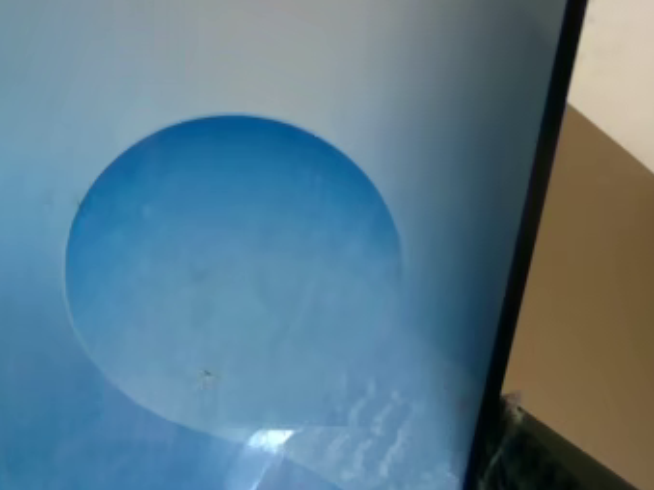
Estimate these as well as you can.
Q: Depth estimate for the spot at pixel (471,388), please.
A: 8.5 cm
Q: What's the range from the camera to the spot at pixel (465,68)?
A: 7.1 cm
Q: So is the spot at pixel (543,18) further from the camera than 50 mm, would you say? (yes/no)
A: yes
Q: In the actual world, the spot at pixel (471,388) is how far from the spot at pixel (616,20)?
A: 66.4 cm
